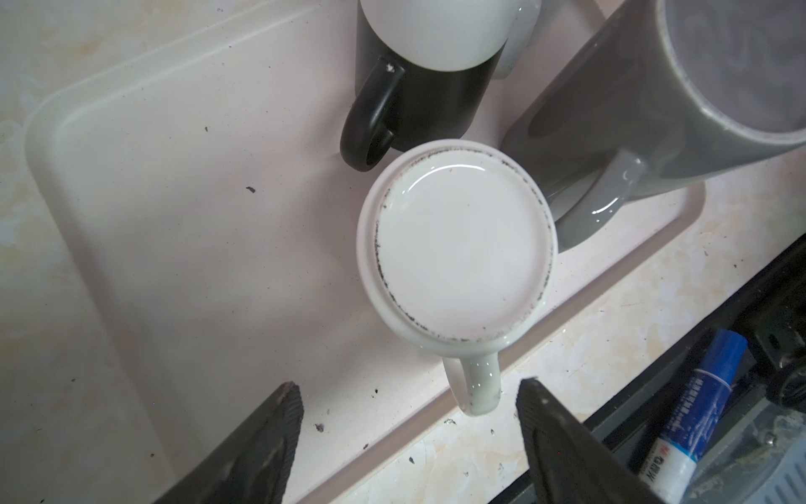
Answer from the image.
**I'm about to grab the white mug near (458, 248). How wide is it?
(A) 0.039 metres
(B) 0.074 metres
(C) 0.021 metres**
(B)

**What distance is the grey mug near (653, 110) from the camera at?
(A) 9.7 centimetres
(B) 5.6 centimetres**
(A)

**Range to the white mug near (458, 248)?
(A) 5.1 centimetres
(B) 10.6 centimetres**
(B)

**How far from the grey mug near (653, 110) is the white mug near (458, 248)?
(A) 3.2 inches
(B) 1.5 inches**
(A)

